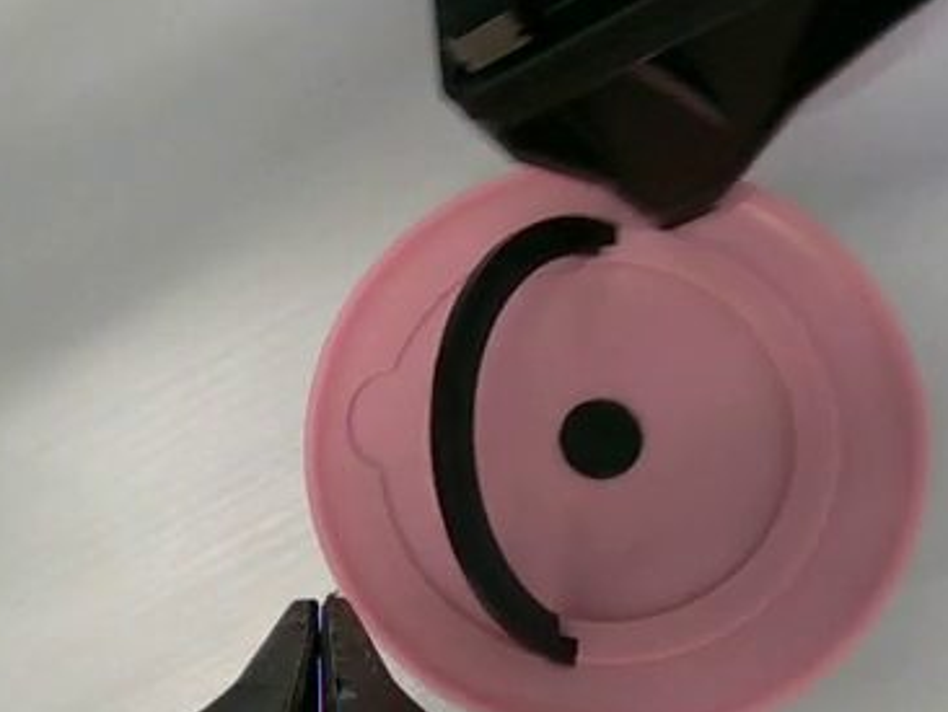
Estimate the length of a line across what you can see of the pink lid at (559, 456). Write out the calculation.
Physical span ≈ 12.4 cm
Opposite edges: (305, 438), (923, 484)
Span in pixels = √((923 - 305)² + (484 - 438)²) = 620 px
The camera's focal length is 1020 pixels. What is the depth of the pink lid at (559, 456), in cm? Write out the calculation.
Depth = focal length × physical span / span in pixels = 1020 × 12.4 / 620 = 20.4 cm
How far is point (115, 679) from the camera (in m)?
0.302
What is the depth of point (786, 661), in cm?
19.6
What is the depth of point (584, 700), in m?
0.203
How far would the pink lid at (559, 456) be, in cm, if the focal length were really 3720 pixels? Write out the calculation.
Depth = focal length × physical span / span in pixels = 3720 × 12.4 / 620 = 74.4 cm
